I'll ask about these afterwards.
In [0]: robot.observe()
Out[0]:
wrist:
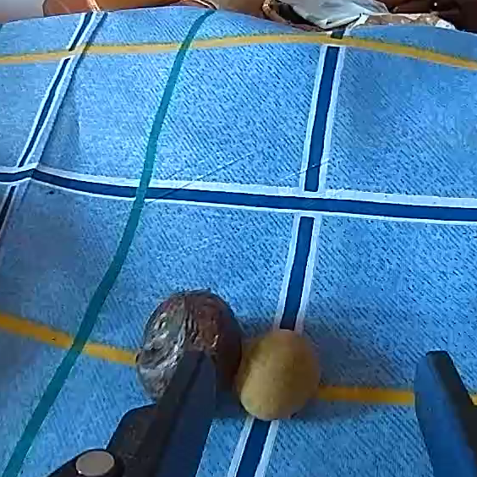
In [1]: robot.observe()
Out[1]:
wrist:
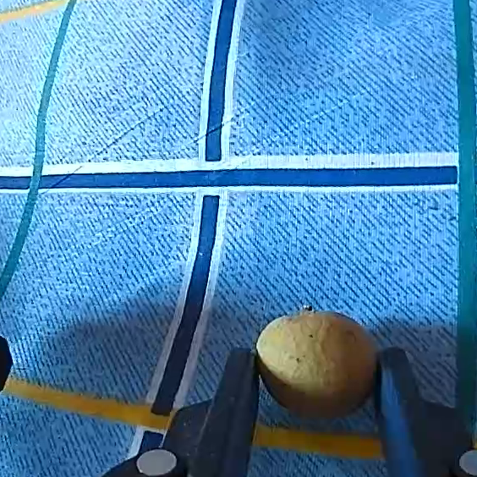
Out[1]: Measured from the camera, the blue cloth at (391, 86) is 153 mm away.
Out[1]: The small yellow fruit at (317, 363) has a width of 26 mm.
